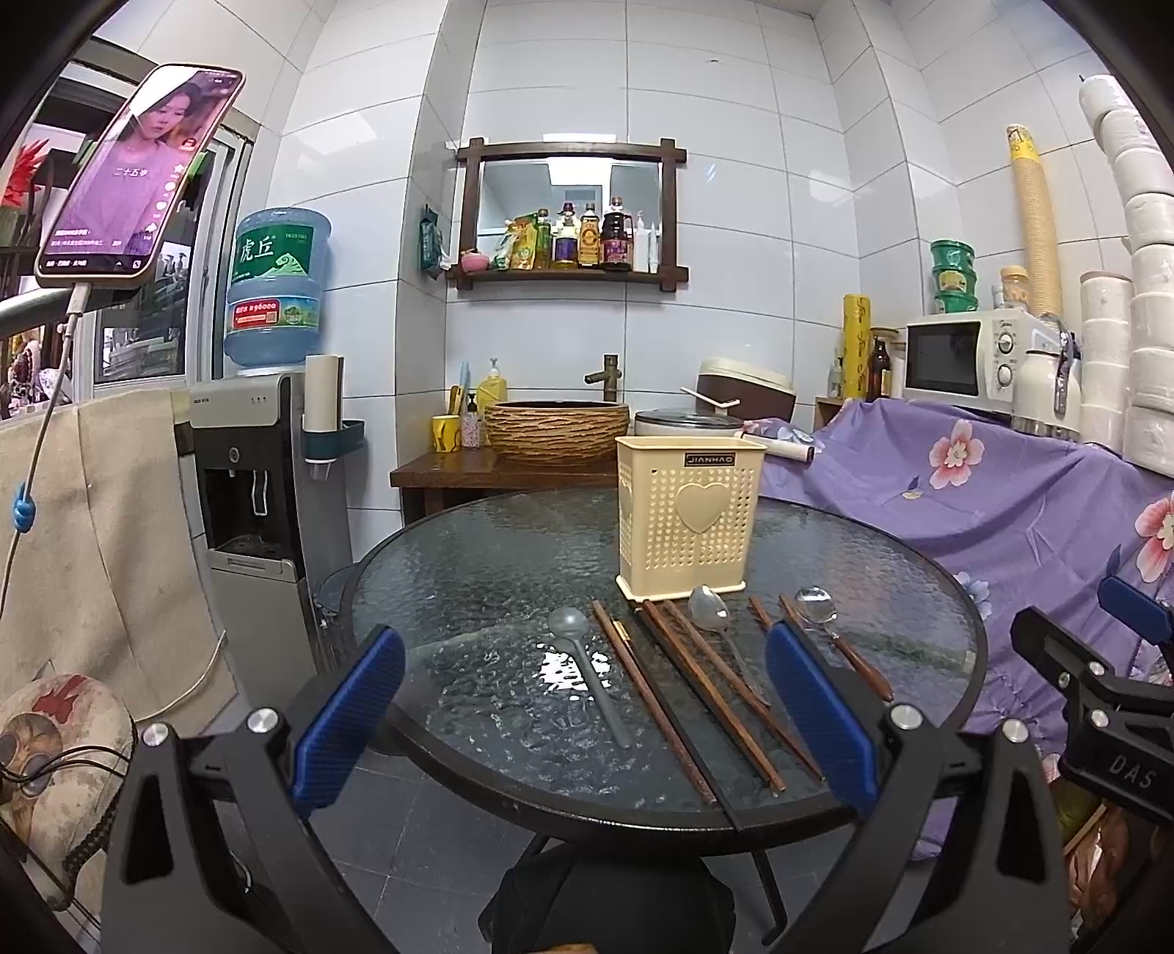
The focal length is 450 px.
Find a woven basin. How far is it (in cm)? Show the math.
Location: (540, 432)
Opposite edges: (486, 433), (626, 433)
Size in pixels = 626 - 486 = 140 px
Real size ~ 35.8 cm
Distance = focal length * real size / size in pixels = 450 * 35.8 / 140 = 115.1 cm
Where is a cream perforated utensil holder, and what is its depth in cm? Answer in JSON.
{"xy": [687, 492], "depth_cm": 41.7}
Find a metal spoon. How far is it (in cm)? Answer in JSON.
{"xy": [569, 624], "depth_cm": 38.4}
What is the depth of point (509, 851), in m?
0.703
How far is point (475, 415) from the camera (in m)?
1.315
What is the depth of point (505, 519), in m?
0.706
